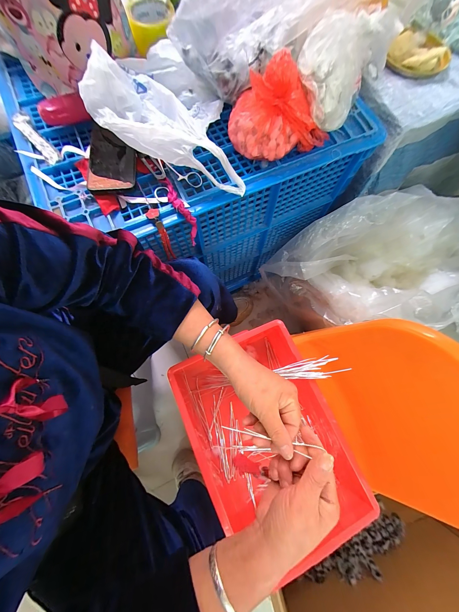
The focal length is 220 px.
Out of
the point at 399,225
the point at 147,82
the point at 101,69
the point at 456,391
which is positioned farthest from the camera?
the point at 399,225

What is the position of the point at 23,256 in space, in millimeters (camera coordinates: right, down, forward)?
(-194, -46, 210)

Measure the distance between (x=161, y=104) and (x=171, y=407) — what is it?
0.817m

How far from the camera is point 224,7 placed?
0.298 m

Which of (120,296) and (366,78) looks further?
(366,78)

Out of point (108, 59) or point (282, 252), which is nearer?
point (108, 59)

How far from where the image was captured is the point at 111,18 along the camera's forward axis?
39.1cm

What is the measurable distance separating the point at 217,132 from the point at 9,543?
64.1cm

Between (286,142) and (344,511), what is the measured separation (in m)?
0.656

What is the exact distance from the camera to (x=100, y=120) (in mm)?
349

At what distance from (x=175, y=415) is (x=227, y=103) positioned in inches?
34.13

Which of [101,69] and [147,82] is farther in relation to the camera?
[147,82]

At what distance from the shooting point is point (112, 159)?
54.9 cm

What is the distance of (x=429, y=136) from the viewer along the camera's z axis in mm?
472

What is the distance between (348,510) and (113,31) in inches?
37.19

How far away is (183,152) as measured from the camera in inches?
14.14

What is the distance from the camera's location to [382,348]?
34.9 centimetres

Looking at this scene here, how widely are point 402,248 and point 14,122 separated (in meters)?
0.881

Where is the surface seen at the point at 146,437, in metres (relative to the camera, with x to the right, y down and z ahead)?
(-0.251, 0.394, 0.672)

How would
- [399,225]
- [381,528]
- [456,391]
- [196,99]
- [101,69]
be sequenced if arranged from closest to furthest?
[456,391] < [101,69] < [196,99] < [399,225] < [381,528]

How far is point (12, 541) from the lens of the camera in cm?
19.6

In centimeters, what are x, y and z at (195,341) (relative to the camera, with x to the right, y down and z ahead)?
(-4.8, 5.1, 31.7)

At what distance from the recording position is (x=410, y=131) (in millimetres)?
446
